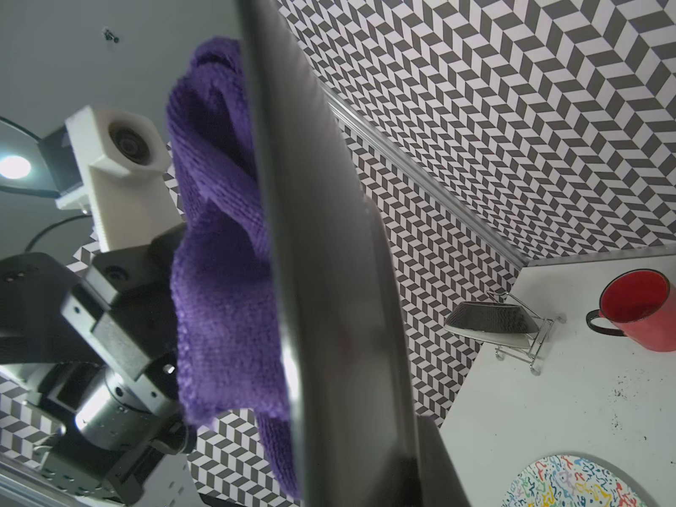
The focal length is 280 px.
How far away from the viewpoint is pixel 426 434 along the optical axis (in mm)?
76

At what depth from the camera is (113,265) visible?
13.1 centimetres

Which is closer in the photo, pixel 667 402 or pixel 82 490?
pixel 82 490

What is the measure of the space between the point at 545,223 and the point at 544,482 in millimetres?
461

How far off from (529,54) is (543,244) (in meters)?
0.435

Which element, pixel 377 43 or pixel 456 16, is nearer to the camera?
pixel 456 16

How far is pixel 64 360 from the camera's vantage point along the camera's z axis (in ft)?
0.546

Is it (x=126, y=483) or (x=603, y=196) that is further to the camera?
(x=603, y=196)

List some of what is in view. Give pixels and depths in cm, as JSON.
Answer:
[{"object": "plate", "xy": [570, 488], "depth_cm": 36.5}]

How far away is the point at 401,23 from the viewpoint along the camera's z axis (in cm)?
47.0

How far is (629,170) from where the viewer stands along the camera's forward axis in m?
0.391

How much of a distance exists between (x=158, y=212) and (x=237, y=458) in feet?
2.315

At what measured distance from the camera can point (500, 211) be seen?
66.2 centimetres

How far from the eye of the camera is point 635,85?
314 millimetres

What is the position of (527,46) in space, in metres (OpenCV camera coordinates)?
(0.255, -0.259, 0.364)

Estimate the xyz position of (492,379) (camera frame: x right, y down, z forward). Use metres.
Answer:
(0.350, 0.265, 0.600)

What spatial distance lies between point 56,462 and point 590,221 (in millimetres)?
750

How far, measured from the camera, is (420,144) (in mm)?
671
